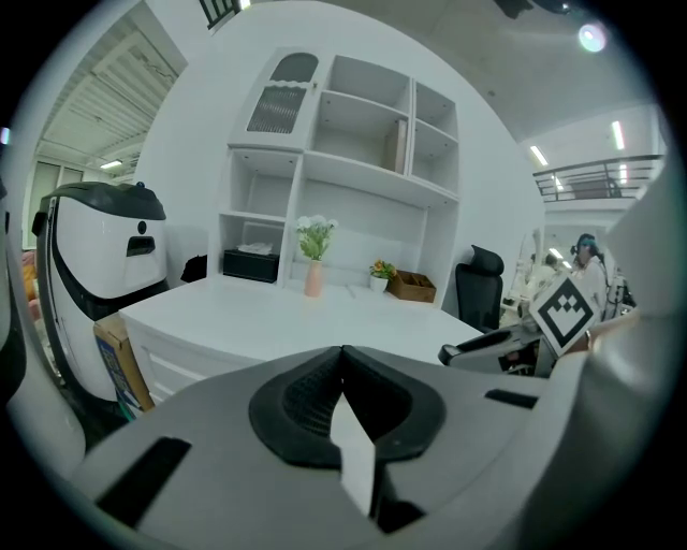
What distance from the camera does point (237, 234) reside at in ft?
2.173

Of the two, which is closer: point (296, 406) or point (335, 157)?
point (296, 406)

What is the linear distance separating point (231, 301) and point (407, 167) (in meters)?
0.764

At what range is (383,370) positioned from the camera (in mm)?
73

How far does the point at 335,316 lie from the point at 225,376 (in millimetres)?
379

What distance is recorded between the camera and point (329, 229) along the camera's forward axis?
0.603 m

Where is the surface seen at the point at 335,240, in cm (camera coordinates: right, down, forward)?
(-2.8, -15.7, 80.7)

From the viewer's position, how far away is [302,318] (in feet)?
1.253

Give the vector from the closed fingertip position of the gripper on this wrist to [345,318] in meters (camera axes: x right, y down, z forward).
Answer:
(0.003, 0.076, 0.321)

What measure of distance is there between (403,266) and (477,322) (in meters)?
0.635

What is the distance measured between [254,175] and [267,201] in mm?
147

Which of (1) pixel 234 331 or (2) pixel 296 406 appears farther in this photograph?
(1) pixel 234 331

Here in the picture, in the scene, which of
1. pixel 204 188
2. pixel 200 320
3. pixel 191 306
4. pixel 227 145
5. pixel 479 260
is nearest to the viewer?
pixel 200 320

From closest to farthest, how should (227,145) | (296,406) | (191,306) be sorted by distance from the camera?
(296,406) → (191,306) → (227,145)

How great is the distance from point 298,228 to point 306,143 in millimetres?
318

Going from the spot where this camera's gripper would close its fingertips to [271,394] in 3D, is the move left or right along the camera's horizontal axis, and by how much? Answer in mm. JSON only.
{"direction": "left", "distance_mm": 36}

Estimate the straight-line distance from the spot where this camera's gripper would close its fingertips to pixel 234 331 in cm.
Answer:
26.5

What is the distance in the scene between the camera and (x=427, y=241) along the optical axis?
2.710ft

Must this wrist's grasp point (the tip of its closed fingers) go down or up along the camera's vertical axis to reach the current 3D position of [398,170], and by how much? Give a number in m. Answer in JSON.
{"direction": "up", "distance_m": 0.452}

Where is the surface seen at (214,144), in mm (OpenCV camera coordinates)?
(-697, -698, 612)

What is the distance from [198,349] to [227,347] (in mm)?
58

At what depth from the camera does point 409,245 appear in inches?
34.19

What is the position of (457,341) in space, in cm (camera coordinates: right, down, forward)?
(33.1, 19.9, 38.0)

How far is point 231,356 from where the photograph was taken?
8.33 inches

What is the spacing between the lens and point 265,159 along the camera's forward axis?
1.724 ft

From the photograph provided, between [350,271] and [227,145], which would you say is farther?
[350,271]

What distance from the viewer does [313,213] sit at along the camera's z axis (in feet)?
2.522
